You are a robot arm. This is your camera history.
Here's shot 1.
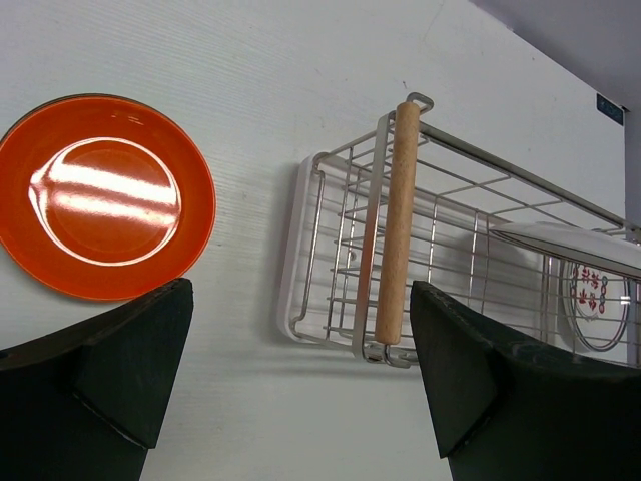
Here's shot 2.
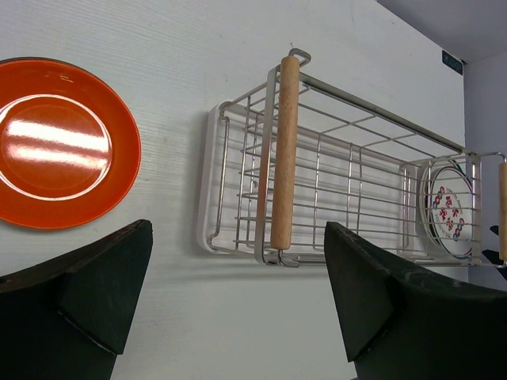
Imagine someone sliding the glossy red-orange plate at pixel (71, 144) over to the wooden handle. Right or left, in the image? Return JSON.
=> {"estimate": "right"}
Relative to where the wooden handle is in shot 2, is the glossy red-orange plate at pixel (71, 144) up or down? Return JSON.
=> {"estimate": "down"}
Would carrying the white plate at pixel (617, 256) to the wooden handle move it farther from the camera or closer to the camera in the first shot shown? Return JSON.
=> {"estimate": "closer"}
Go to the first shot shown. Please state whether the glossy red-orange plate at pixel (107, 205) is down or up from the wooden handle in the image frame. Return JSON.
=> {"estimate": "up"}
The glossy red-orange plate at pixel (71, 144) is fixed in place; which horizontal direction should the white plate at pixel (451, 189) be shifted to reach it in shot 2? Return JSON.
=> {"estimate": "left"}
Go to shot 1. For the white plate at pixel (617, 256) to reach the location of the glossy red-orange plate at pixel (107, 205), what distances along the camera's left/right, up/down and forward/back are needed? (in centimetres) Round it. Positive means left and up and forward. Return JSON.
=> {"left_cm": 43, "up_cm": 4, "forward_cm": -4}
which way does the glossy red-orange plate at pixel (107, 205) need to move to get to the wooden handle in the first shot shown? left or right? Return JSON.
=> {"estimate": "right"}
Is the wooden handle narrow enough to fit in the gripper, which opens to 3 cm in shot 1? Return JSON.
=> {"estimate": true}
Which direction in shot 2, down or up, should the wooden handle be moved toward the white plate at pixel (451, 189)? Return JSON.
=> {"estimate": "down"}
